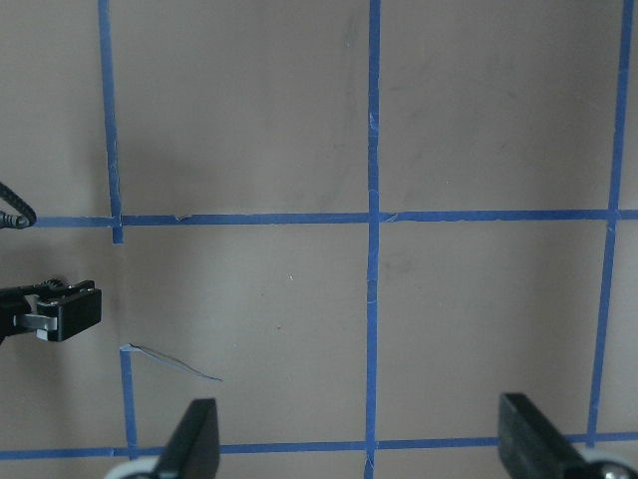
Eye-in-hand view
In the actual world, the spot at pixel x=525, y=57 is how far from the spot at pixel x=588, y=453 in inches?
16.4 inches.
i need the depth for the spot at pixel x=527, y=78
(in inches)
17.1 inches.
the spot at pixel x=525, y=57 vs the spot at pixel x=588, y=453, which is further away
The spot at pixel x=588, y=453.
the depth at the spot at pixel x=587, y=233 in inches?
18.1 inches.
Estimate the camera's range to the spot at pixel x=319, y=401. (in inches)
18.8 inches.
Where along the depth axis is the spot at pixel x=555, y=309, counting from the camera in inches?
18.6 inches.
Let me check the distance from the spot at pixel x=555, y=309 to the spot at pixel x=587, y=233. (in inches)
3.3 inches.
